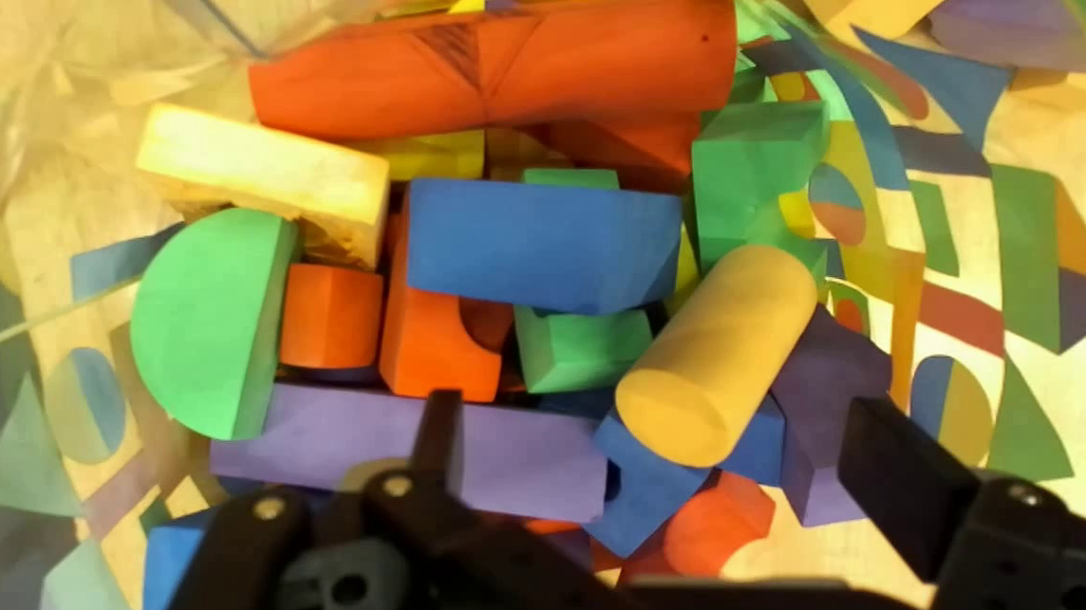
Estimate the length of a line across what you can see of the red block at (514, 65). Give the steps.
Physical size ≈ 15.2 cm
Edges: (251, 87), (735, 47)
Apparent size = √((735 - 251)² + (87 - 47)²) = 486 px
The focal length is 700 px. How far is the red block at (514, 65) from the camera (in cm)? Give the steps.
Distance from the camera = focal length · physical size / apparent size = 700 · 15.2 / 486 = 21.9 cm
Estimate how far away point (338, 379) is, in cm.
28.6
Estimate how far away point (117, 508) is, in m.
0.23
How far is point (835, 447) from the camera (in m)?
0.24
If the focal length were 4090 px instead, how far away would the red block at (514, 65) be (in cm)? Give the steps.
Distance from the camera = focal length · physical size / apparent size = 4090 · 15.2 / 486 = 127.9 cm
